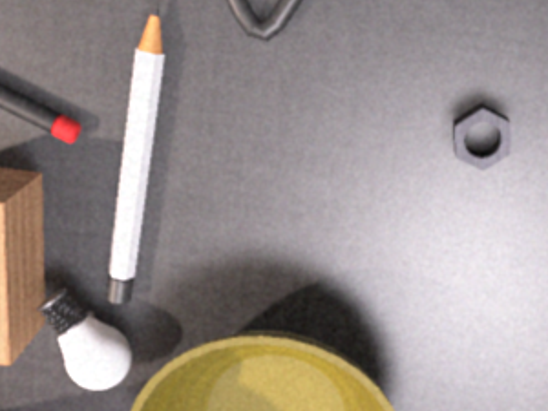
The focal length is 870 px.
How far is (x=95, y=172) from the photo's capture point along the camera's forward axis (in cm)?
33.6

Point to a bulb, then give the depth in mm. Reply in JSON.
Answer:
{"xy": [86, 342], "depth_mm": 336}

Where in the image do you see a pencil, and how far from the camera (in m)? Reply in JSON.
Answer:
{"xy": [136, 161], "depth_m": 0.323}

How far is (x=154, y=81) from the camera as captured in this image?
31.5 centimetres

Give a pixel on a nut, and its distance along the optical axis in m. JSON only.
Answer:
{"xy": [488, 154], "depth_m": 0.309}

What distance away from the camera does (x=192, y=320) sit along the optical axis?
0.352 metres

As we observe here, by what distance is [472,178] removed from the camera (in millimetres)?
319

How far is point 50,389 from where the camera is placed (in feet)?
1.214
